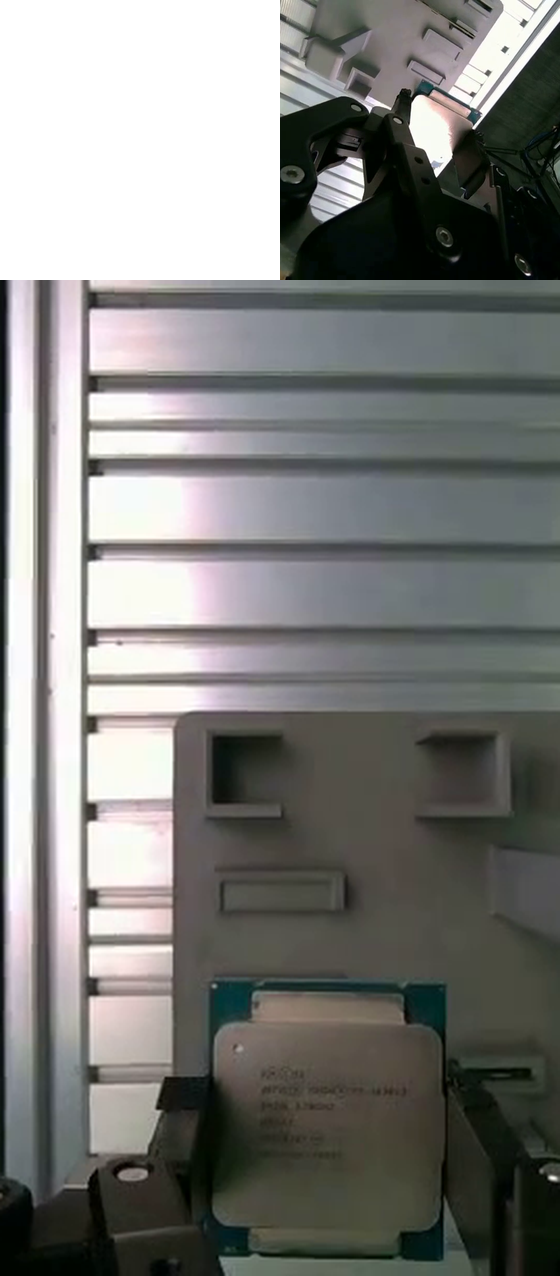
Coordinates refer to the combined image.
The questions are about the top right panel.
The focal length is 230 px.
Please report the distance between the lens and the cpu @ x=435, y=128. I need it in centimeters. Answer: 14.6
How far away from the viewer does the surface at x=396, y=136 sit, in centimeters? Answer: 9.7
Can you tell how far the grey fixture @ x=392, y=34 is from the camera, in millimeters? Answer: 322
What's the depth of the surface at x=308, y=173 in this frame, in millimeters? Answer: 66
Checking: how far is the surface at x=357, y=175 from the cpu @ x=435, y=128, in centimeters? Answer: 36.2
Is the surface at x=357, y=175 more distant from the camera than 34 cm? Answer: Yes
